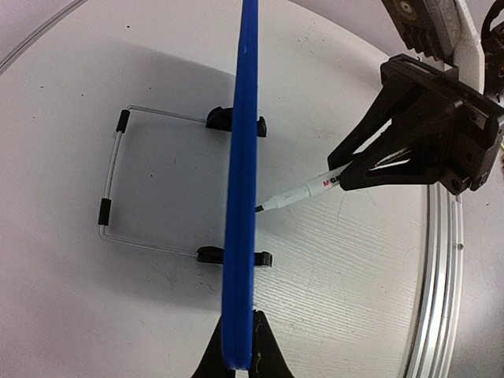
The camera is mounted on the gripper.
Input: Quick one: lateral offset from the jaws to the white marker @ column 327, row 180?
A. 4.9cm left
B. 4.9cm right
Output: B
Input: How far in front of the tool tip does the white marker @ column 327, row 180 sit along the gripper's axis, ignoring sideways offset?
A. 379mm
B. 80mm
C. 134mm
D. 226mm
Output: B
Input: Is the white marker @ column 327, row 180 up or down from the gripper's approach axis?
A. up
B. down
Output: A
